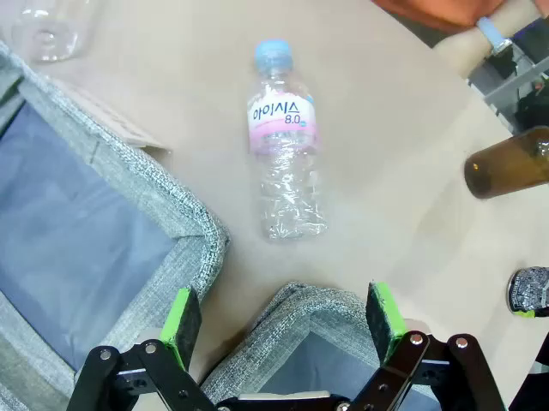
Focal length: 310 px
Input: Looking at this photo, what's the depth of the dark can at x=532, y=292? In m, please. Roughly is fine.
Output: 0.26m or so.
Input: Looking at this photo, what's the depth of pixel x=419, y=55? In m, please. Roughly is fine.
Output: 0.32m or so.
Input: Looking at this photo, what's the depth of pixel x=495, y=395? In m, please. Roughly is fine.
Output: 0.06m or so.
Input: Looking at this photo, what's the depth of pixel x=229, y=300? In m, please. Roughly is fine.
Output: 0.25m or so.
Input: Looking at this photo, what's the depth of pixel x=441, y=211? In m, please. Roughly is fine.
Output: 0.29m or so.
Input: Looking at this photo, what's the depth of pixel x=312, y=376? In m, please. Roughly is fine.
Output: 0.24m or so.
